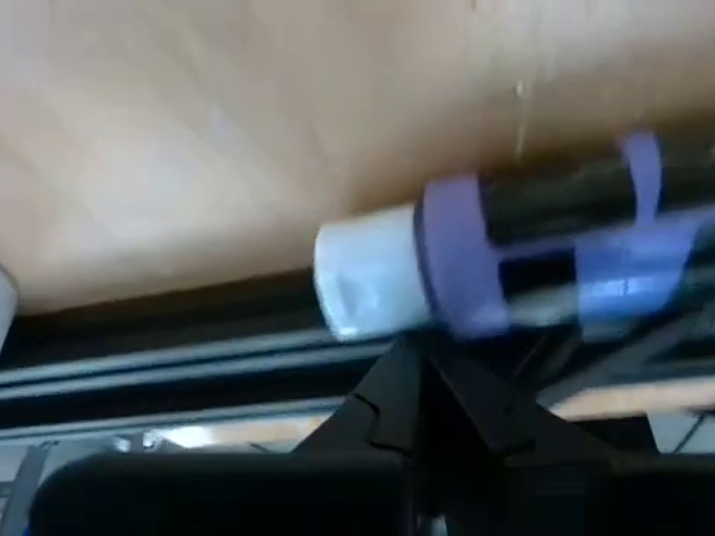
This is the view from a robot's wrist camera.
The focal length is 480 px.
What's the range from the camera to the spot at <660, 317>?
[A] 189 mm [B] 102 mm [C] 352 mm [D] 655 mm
[B] 102 mm

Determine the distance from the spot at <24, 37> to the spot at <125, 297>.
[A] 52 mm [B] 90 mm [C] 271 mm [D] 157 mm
[B] 90 mm

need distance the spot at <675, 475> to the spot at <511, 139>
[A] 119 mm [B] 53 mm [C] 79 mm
[C] 79 mm

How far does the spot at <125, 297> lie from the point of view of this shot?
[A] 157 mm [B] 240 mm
[A] 157 mm

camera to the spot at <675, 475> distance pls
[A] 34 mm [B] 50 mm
[A] 34 mm

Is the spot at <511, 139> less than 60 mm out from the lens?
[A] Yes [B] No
[B] No

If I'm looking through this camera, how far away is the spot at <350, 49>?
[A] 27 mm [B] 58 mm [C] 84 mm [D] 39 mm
[C] 84 mm

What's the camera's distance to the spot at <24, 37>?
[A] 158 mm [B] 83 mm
[B] 83 mm

